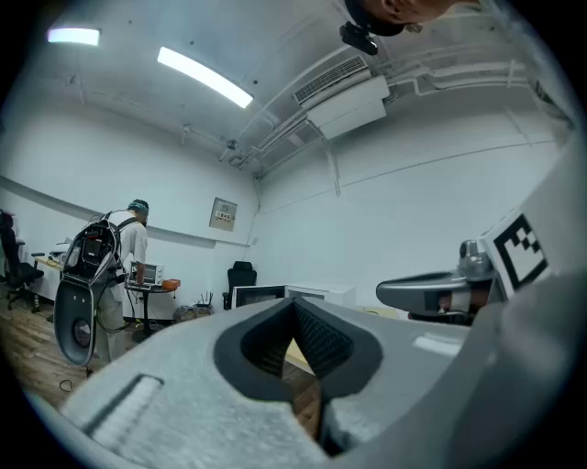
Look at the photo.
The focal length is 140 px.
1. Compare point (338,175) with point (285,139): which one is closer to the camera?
point (338,175)
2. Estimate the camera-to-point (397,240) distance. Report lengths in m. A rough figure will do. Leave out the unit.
1.2
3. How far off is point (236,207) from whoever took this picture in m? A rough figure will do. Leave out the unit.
2.6
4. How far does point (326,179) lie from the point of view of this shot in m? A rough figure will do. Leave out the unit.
1.9
